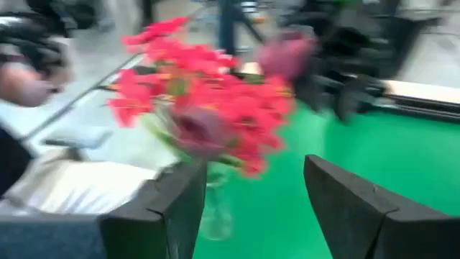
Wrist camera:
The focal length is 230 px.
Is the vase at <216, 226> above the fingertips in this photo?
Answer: No.
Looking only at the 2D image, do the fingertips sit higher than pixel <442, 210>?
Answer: Yes.
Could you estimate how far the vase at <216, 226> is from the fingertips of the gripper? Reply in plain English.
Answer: 28.5cm in a straight line.
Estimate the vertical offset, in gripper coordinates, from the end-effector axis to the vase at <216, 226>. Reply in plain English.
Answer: The gripper should go 21.1cm down.
